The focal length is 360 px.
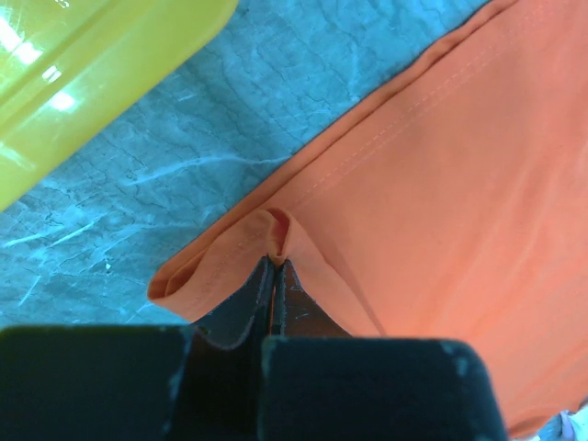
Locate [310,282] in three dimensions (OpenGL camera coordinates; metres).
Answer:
(0.010, -0.034, -0.203)

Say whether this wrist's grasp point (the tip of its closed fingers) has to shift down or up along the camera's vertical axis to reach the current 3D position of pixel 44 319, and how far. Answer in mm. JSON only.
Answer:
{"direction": "down", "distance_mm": 28}

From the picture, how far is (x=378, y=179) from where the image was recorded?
0.595 feet

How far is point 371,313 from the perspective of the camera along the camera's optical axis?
0.248 metres

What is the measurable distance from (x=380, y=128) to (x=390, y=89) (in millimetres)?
17

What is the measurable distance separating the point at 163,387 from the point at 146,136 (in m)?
0.124

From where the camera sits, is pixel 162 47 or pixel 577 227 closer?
pixel 162 47

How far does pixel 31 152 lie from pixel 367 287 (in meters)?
0.195

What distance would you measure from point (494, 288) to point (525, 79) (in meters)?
0.165

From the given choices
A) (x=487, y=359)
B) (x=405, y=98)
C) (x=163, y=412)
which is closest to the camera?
(x=163, y=412)

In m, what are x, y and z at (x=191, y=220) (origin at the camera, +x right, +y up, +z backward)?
(-0.046, 0.001, -0.164)

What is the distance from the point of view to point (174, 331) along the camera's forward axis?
0.112 feet

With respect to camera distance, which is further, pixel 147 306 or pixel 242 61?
pixel 147 306

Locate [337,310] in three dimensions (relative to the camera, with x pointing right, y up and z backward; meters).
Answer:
(0.029, -0.055, -0.229)

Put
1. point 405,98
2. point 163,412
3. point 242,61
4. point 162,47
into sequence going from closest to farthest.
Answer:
point 163,412
point 162,47
point 242,61
point 405,98

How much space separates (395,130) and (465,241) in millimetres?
105

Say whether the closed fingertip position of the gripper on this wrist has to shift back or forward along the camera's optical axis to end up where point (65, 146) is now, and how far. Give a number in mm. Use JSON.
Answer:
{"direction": "back", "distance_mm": 77}

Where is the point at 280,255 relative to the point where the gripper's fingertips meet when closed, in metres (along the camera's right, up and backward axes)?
(0.001, 0.004, -0.002)

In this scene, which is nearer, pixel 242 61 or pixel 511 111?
pixel 242 61

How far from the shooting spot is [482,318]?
29.8 cm

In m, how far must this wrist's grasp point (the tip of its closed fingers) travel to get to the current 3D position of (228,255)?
0.036

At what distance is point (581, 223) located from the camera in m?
0.261

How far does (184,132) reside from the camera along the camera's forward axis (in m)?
0.140

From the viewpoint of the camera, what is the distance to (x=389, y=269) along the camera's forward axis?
8.84 inches

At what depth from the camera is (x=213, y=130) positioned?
0.471ft

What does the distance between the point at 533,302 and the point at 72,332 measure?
365 millimetres

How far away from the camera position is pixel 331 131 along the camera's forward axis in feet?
0.526
